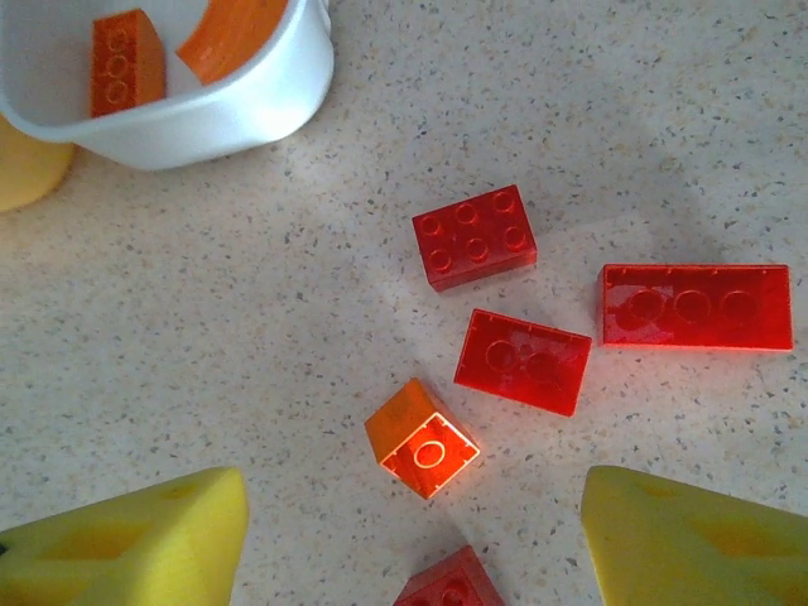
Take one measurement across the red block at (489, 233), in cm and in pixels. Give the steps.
Physical span ≈ 4.7 cm
Endpoints: (421, 254), (527, 222)
Apparent span = √((527 - 421)² + (254 - 222)²) = 111 px
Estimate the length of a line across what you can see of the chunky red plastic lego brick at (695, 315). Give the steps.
Physical span ≈ 3.0 cm
Endpoints: (695, 346), (696, 265)
Apparent span = √((696 - 695)² + (346 - 265)²) = 81 px
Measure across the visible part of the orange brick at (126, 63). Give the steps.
Physical span ≈ 3.8 cm
Endpoints: (92, 63), (164, 63)
Apparent span = 164 - 92 = 72 px
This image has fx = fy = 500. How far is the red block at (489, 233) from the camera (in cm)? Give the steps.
Depth = focal length × physical span / apparent span = 500 × 4.7 / 111 = 21.2 cm
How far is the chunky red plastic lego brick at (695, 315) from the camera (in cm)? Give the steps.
Depth = focal length × physical span / apparent span = 500 × 3.0 / 81 = 18.5 cm
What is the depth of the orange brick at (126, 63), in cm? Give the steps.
Depth = focal length × physical span / apparent span = 500 × 3.8 / 72 = 26.4 cm
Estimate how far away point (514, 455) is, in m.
0.212
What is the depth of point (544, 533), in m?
0.204
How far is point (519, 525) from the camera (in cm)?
20.7
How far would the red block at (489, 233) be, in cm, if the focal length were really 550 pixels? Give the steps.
Depth = focal length × physical span / apparent span = 550 × 4.7 / 111 = 23.3 cm
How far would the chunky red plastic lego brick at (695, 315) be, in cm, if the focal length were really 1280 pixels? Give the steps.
Depth = focal length × physical span / apparent span = 1280 × 3.0 / 81 = 47.4 cm
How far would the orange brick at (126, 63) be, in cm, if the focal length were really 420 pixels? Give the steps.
Depth = focal length × physical span / apparent span = 420 × 3.8 / 72 = 22.2 cm
